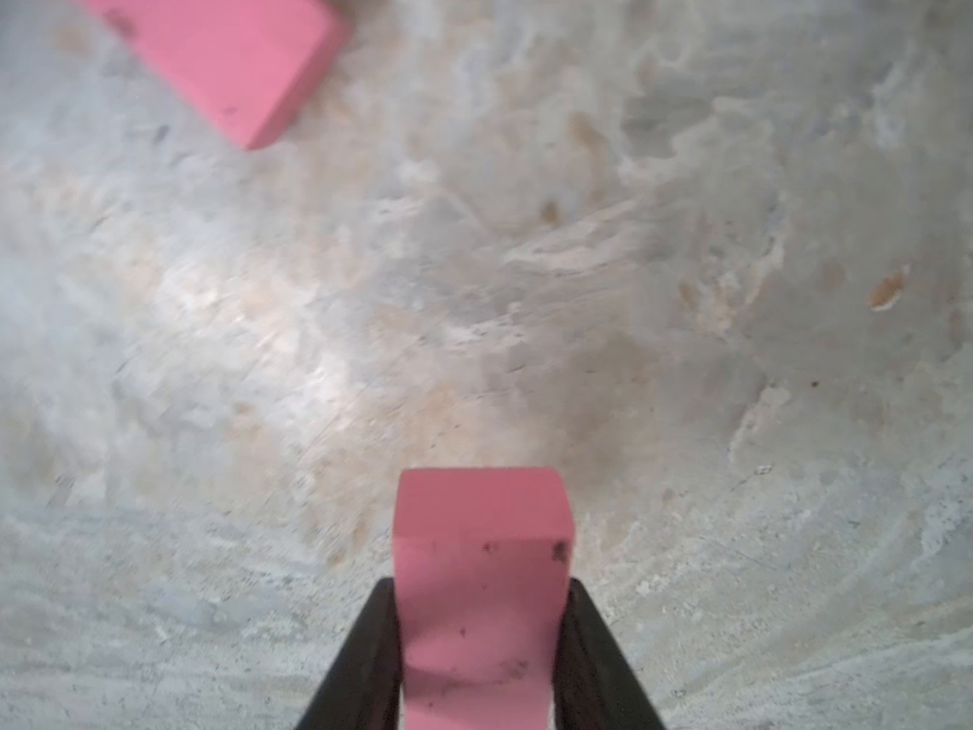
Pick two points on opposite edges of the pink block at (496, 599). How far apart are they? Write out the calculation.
Physical size: about 2.8 cm
Edges: (396, 599), (566, 599)
Apparent size = 566 - 396 = 170 px
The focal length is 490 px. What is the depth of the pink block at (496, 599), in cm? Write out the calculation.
Depth = focal length * physical size / apparent size = 490 * 2.8 / 170 = 8.1 cm
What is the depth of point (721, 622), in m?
0.164
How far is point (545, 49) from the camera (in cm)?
10.0
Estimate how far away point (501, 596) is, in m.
0.079
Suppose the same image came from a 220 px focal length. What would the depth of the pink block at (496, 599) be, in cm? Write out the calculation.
Depth = focal length * physical size / apparent size = 220 * 2.8 / 170 = 3.6 cm
